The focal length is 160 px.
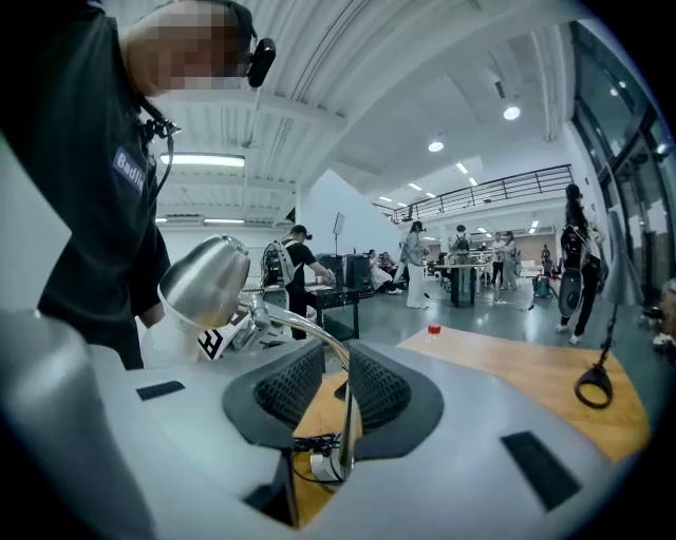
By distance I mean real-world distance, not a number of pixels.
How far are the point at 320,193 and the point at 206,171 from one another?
218.0 centimetres

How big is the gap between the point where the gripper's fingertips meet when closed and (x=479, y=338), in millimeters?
940

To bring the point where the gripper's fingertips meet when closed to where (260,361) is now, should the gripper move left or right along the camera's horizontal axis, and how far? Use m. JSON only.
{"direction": "left", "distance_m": 0.030}

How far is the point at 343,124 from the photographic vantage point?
146.7 cm

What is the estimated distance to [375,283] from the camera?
12.475 feet

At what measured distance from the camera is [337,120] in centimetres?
142.2

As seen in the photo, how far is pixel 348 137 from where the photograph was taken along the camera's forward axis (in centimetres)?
156.7

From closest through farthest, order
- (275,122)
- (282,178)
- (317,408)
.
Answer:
(317,408) < (275,122) < (282,178)

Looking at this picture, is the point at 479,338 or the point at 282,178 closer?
the point at 479,338

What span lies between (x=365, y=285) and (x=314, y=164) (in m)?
2.719

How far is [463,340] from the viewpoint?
0.633 m

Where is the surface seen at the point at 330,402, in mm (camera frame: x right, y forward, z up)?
(-17, 372, -386)

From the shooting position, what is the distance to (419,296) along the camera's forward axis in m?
2.684

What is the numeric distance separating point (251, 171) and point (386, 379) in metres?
3.236

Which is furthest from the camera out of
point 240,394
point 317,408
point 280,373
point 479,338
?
point 479,338

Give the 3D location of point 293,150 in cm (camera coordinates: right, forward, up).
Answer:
(-62.8, 198.5, 170.1)

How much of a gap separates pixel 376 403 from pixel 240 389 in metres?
0.068

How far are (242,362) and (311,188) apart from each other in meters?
3.264

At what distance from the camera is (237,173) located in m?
2.344

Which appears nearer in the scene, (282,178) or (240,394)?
(240,394)

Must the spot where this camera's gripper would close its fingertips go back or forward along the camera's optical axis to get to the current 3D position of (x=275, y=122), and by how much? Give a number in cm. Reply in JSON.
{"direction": "forward", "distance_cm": 133.1}

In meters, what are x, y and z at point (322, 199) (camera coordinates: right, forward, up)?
(-0.274, 3.078, 1.353)

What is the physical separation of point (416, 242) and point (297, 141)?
2.408 m

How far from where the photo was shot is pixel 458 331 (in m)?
0.723

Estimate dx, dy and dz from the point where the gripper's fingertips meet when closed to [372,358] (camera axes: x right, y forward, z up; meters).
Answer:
(0.026, -0.031, 0.005)

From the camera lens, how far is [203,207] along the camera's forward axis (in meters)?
3.320

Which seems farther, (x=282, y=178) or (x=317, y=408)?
(x=282, y=178)
